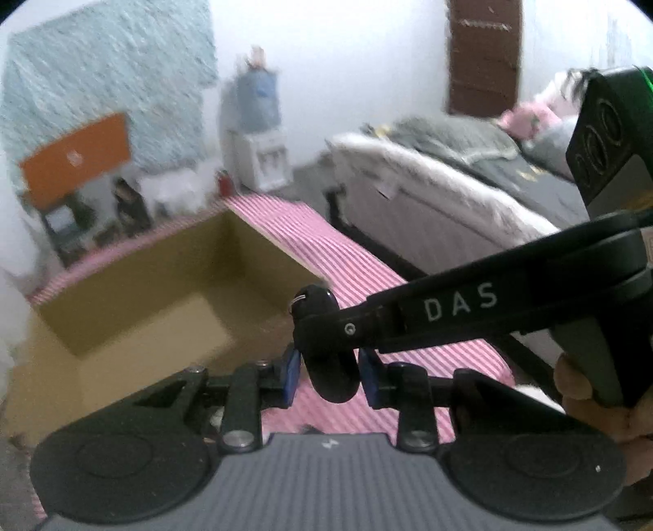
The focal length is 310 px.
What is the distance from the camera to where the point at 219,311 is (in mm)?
384

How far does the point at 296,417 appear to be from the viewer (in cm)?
27.1

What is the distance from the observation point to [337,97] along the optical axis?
1973mm

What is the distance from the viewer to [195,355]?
1.069 feet

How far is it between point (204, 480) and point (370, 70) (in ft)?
8.47

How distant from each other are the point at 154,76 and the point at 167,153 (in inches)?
19.51

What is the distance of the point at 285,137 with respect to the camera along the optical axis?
66.92 inches

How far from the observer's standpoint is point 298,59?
1.65m

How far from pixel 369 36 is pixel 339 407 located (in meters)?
2.52

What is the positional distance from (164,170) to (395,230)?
150.2cm

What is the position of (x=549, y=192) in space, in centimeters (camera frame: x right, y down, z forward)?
(54.1, -20.7, 58.4)

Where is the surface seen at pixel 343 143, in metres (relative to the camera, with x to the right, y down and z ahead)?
(0.035, -0.356, 0.762)

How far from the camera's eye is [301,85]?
1773 millimetres

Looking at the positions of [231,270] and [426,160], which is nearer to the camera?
[231,270]

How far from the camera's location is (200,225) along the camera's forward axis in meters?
0.36

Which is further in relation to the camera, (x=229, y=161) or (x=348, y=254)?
(x=229, y=161)

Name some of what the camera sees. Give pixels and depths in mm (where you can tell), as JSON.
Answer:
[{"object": "open brown cardboard box", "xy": [163, 310], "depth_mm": 377}, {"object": "orange panel", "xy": [77, 155]}, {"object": "water dispenser", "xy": [261, 143]}, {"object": "small metal ring", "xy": [297, 298]}, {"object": "red-and-white checked tablecloth", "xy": [350, 261], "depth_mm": 454}]

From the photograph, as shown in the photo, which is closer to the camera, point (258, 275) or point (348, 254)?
point (258, 275)
